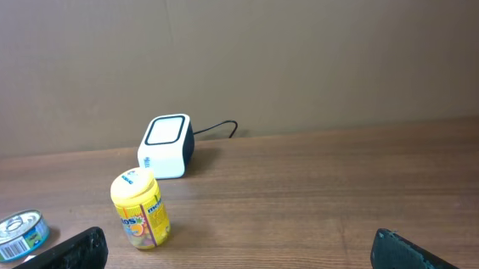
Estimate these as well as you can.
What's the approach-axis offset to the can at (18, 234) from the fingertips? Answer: 21.4 cm from the fingertips.
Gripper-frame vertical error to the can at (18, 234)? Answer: It's 20.4 cm down in the gripper's frame.
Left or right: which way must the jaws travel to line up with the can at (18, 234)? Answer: I'm going with left.
